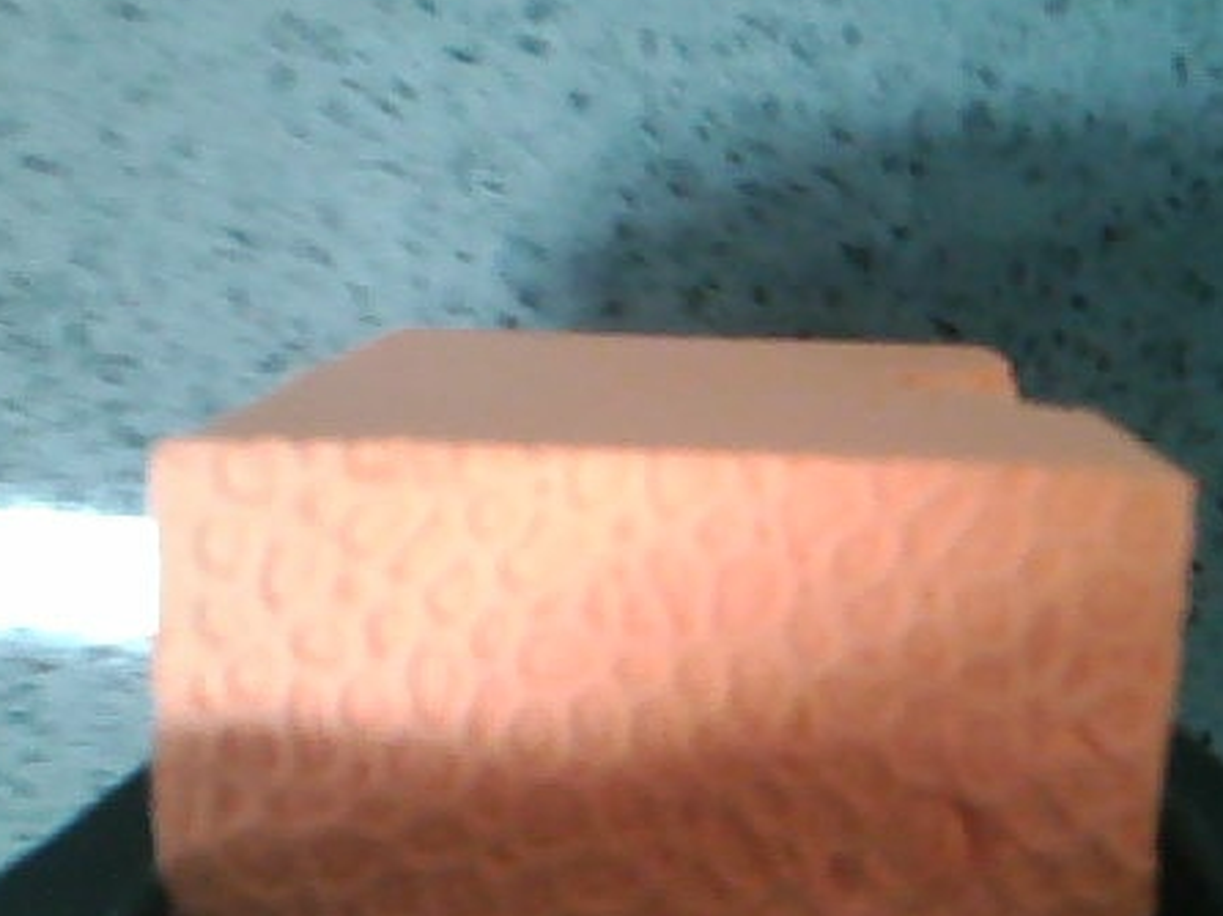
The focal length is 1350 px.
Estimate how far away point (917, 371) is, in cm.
10.9
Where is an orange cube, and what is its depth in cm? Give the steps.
Location: (656, 695)
Endpoints: (157, 692), (1175, 692)
Size in pixels = 1175 - 157 = 1018 px
True size ≈ 5.8 cm
Distance = focal length · true size / size in pixels = 1350 · 5.8 / 1018 = 7.7 cm
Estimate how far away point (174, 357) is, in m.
0.165
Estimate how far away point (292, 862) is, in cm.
7.8
